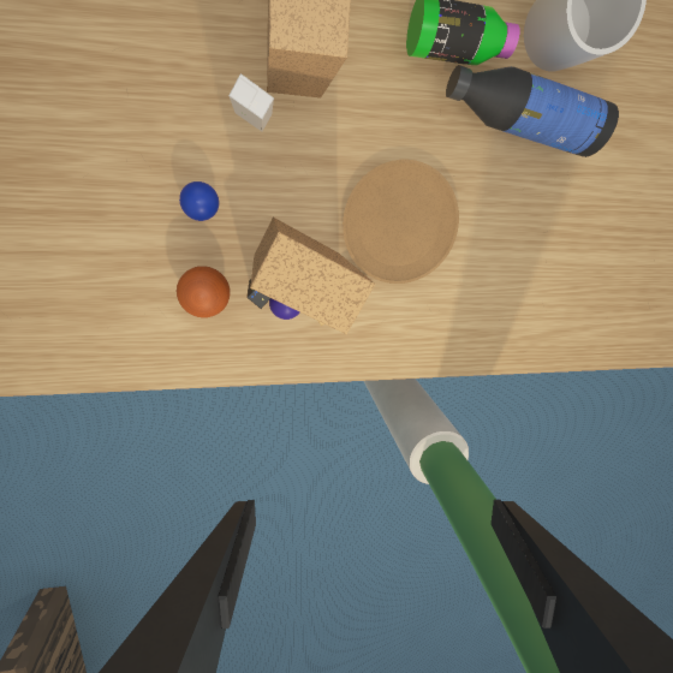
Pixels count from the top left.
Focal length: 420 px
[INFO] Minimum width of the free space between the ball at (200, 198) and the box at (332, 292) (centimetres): 5.5
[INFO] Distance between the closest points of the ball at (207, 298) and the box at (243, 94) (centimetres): 15.2
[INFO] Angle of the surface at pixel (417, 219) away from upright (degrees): 90
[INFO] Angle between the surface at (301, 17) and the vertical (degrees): 90
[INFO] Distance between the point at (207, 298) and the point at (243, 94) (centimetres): 19.4
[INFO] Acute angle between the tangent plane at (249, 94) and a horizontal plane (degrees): 0
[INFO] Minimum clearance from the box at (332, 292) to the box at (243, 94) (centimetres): 8.7
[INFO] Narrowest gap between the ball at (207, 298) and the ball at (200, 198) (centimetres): 4.7
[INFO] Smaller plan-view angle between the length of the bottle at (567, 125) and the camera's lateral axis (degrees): 14
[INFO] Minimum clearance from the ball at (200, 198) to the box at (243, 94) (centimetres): 7.6
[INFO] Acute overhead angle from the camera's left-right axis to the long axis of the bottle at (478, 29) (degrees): 4
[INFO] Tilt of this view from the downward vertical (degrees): 21
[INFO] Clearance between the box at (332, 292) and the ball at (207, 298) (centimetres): 3.8
